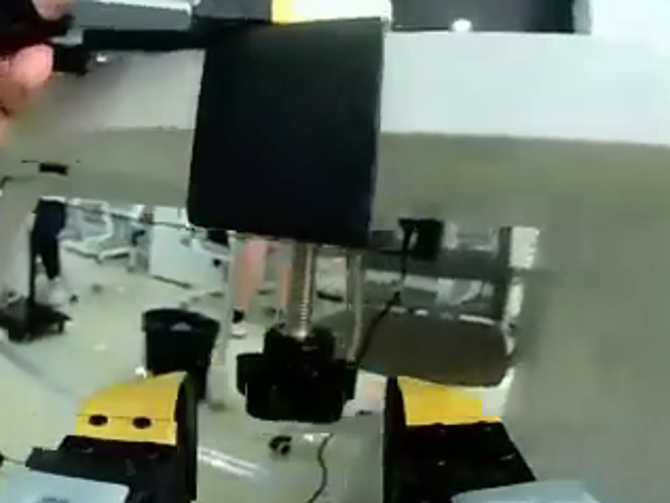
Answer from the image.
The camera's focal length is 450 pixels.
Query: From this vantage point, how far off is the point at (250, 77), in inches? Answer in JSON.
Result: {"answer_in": 4.0}
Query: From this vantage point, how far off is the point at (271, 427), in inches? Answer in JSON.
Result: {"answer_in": 52.9}
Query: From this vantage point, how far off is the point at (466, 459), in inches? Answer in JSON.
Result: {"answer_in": 3.0}
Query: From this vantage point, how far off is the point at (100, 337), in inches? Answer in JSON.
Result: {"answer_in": 72.8}
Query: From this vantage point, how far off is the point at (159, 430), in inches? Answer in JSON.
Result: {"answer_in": 3.2}
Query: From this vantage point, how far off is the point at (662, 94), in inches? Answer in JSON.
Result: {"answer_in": 2.9}
